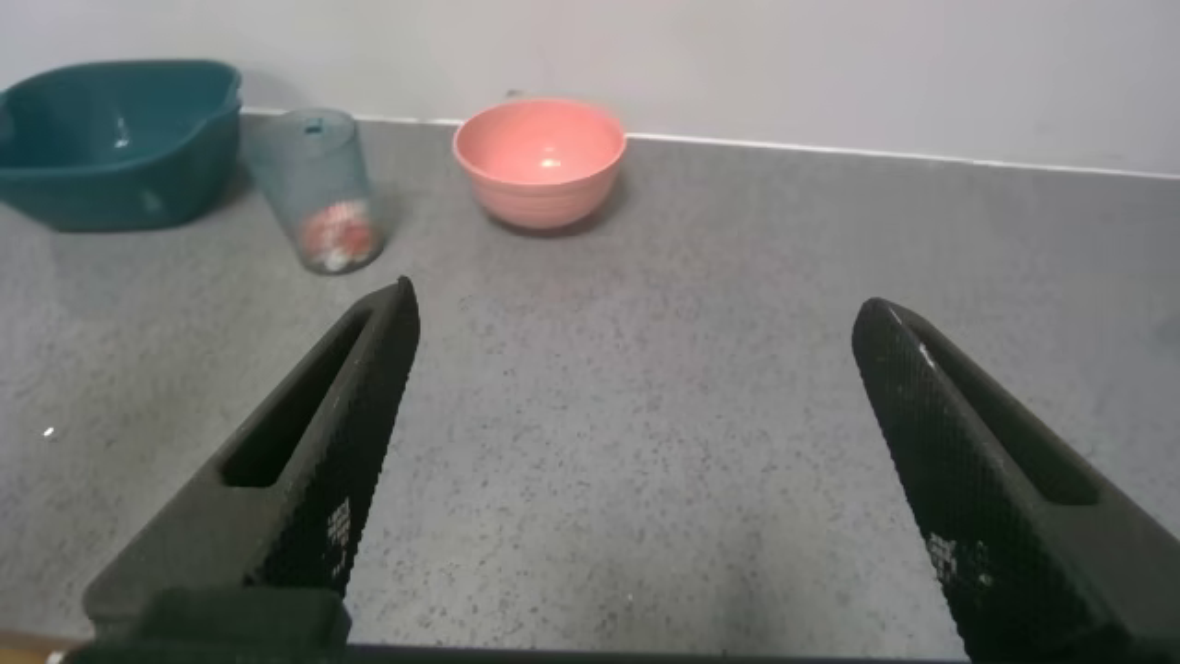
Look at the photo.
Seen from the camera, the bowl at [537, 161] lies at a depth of 580 mm.
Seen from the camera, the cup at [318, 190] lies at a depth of 438 mm.
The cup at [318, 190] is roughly 72 mm across.
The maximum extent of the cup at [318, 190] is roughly 136 mm.
